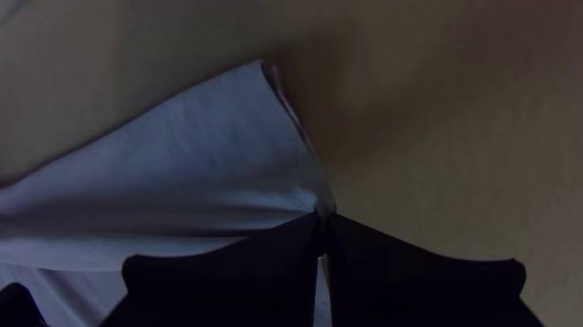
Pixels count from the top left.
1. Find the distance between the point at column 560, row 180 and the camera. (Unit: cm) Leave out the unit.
14.2
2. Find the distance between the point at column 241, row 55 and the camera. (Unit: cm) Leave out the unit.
16.1
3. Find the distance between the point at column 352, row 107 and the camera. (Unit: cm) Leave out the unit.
15.7
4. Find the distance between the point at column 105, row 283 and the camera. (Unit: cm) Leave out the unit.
16.4
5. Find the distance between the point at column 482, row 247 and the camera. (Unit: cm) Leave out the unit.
15.3
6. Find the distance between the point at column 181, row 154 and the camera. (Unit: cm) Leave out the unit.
15.0
